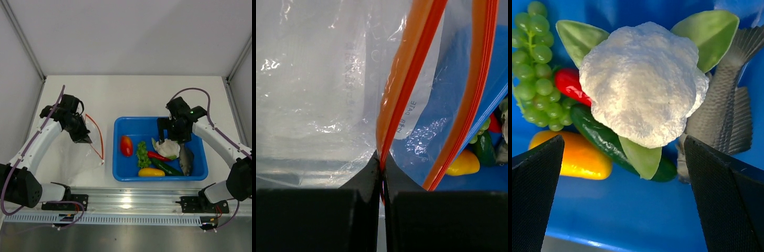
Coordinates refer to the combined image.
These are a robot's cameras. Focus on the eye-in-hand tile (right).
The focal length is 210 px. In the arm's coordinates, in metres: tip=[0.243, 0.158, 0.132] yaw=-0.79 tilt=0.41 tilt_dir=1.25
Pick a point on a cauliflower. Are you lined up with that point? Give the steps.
Cauliflower: pixel (642, 81)
Spot straight below the gripper: (632, 124)
Gap right in the image ≈ 0.008 m
Gap up in the image ≈ 0.038 m
Image right, in the arm's axes = (cos(yaw), sin(yaw)) = (cos(-0.79), sin(-0.79)) = (0.704, -0.710)
Image up, in the arm's axes = (-sin(yaw), cos(yaw)) = (0.710, 0.704)
Move = gap right × image right + gap up × image up = 0.008 × (0.704, -0.710) + 0.038 × (0.710, 0.704) = (0.033, 0.021) m
Goal = tip + move = (0.243, 0.158) + (0.033, 0.021) = (0.276, 0.179) m
Length of the move = √(0.033² + 0.021²) = 0.039 m
Lined up (within 0.02 m)? 0.039 ≥ 0.02, so no
